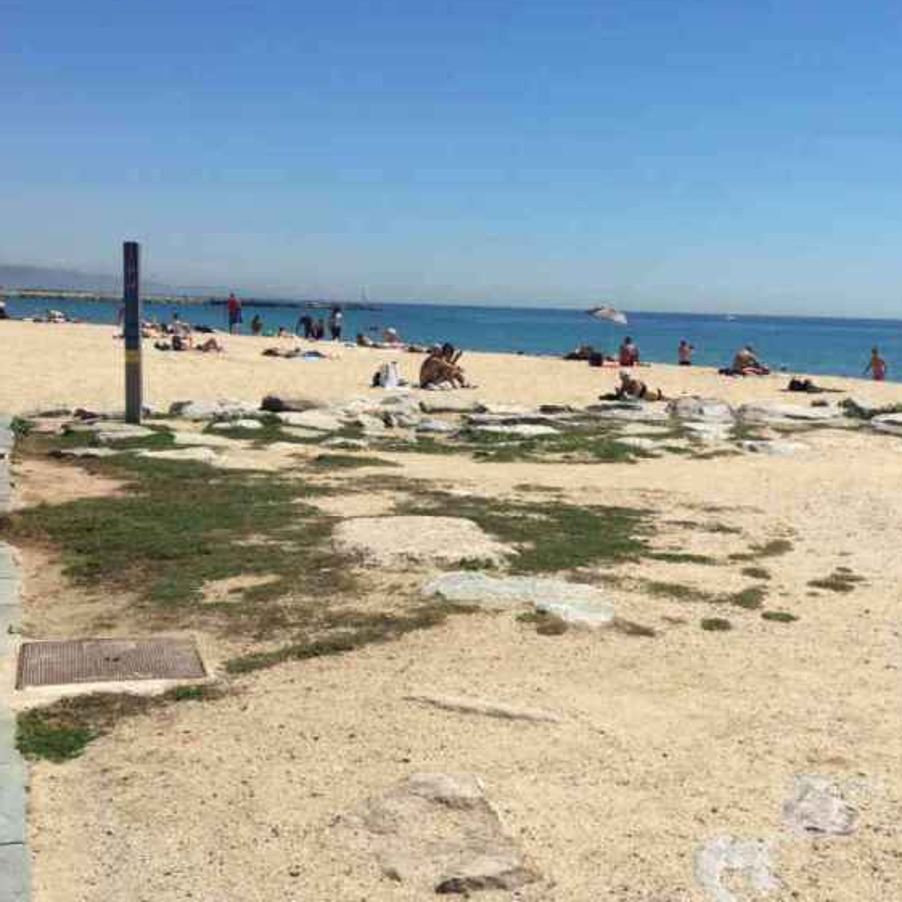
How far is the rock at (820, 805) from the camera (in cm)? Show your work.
Opposite edges: (783, 810), (856, 810)
Actual size ≈ 27.1 cm
Size in pixels = 856 - 783 = 73 px
Focal length ≈ 1240 px
Distance = focal length · actual size / size in pixels = 1240 · 27.1 / 73 = 460.3 cm
